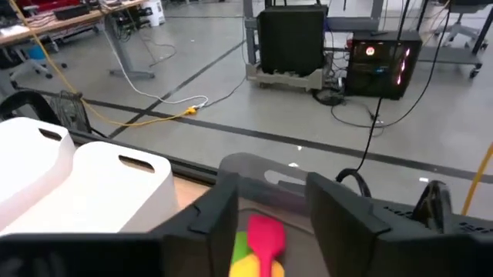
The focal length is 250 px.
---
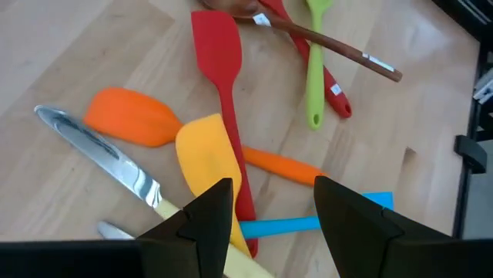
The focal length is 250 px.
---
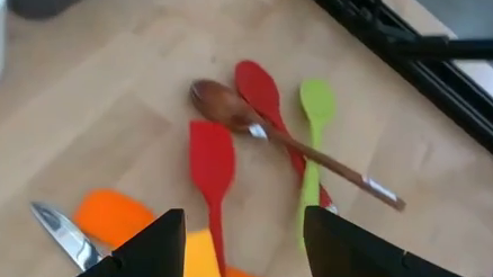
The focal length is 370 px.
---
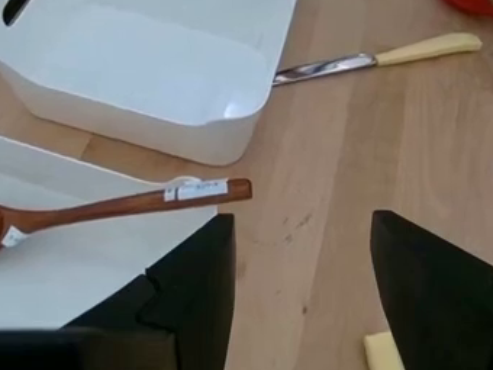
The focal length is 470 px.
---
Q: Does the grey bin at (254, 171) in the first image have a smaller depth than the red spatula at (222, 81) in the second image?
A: No
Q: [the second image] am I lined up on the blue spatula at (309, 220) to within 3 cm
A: No
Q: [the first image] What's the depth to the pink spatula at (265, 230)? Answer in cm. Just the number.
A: 25.3
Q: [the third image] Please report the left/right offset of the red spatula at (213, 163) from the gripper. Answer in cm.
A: 0.6 to the left
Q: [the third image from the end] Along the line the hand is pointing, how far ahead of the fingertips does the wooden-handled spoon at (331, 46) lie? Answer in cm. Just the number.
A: 16.2
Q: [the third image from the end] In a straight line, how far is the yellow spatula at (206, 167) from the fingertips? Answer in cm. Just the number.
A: 6.7
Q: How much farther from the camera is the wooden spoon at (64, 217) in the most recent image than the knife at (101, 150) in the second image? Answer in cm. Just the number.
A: 10.1
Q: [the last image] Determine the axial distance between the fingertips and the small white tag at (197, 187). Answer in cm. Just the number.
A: 13.0
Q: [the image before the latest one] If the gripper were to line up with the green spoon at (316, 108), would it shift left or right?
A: right
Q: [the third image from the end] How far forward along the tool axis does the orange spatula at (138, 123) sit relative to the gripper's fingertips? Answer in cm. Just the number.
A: 8.1
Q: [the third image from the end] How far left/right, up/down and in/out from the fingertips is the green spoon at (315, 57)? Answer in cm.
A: 5.3 to the right, 5.0 up, 15.5 forward
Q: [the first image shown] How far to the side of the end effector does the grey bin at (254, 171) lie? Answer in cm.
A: 0.4 to the left
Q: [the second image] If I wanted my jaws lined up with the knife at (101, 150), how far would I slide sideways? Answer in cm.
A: 11.3 to the left
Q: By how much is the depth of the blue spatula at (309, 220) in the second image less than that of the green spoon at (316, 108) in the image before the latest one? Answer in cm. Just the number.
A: 17.8
